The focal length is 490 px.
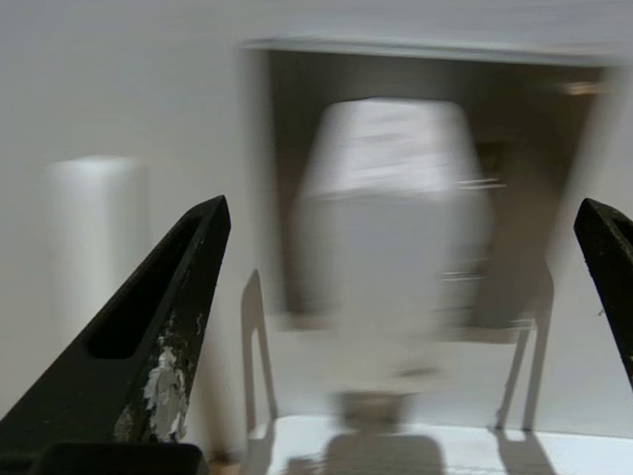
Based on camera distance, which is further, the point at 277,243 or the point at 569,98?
the point at 277,243

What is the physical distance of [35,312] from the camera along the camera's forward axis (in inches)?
7.64

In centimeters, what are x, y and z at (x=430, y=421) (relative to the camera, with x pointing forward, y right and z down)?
(20.6, 4.9, 7.9)

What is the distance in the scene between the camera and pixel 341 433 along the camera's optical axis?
0.219 meters

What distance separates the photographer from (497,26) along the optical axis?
0.374 ft

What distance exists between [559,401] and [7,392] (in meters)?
0.236

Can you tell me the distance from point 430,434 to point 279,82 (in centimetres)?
16.1

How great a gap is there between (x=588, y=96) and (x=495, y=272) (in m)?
0.060

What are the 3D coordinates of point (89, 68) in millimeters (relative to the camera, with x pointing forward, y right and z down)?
(136, -60, -45)

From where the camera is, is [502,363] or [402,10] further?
[502,363]

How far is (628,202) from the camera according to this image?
0.443 feet

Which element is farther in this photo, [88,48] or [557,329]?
[557,329]

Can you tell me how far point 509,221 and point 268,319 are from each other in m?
0.092

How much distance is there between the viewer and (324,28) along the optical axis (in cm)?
12.0

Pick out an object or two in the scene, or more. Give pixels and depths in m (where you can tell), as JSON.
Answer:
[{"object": "adapter", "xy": [393, 251]}, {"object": "router", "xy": [558, 461], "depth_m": 0.201}, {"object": "wall socket", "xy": [543, 184], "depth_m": 0.134}]

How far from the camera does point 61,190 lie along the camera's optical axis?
159 mm

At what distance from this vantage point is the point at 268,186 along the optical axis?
0.477 feet

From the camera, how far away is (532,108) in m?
0.123
